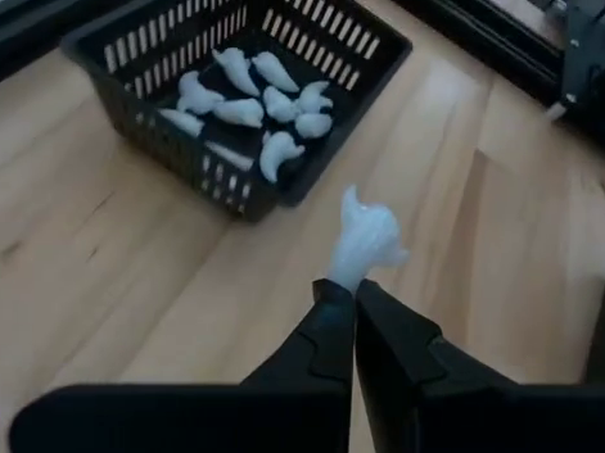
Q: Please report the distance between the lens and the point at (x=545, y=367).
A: 9 in
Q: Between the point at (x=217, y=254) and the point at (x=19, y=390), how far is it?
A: 4 in
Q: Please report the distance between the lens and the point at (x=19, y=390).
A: 6 in
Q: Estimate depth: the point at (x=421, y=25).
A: 15 in
